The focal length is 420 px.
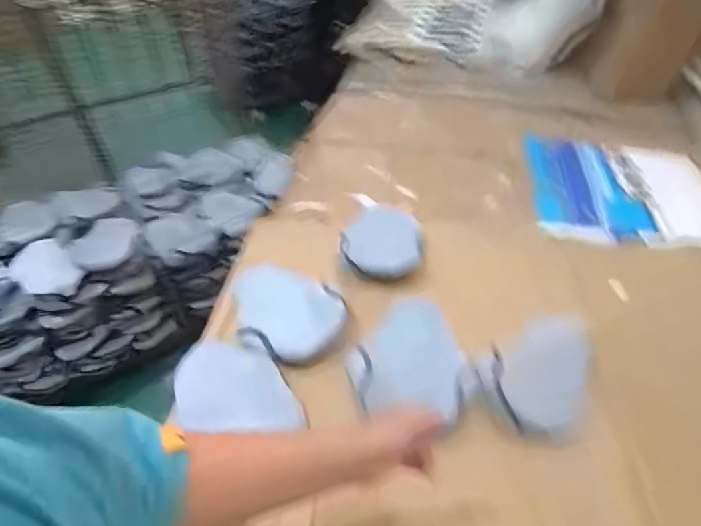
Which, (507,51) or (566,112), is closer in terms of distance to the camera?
(566,112)

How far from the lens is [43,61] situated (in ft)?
4.592

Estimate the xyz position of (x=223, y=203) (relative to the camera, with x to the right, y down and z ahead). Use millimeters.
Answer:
(-448, -209, 1487)

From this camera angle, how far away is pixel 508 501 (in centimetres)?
52.6

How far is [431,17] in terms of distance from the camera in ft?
6.674

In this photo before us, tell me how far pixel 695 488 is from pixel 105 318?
55.98 inches

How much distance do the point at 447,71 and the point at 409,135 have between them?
40.6 centimetres

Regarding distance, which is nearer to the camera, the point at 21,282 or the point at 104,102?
the point at 21,282

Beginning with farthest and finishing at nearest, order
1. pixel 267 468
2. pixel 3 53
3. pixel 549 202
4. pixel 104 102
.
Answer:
pixel 104 102, pixel 3 53, pixel 549 202, pixel 267 468

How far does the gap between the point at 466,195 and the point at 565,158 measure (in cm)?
30.1

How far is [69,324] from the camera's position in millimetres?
1231

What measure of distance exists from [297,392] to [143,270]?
0.800 meters

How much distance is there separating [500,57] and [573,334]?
1345 millimetres

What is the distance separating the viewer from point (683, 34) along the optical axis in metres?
1.319

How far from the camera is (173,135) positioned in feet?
5.969

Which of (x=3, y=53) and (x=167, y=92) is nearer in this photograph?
(x=3, y=53)

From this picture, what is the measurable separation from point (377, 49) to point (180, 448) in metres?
1.809

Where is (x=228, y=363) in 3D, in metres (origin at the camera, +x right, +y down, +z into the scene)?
(-0.224, 0.184, 0.770)

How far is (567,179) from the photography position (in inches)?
45.23

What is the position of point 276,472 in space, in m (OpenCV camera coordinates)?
(-0.067, 0.190, 0.381)

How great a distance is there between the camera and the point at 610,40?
1.452 meters

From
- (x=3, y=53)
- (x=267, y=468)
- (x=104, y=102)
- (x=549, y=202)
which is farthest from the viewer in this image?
(x=104, y=102)

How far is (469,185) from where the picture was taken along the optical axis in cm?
111.9
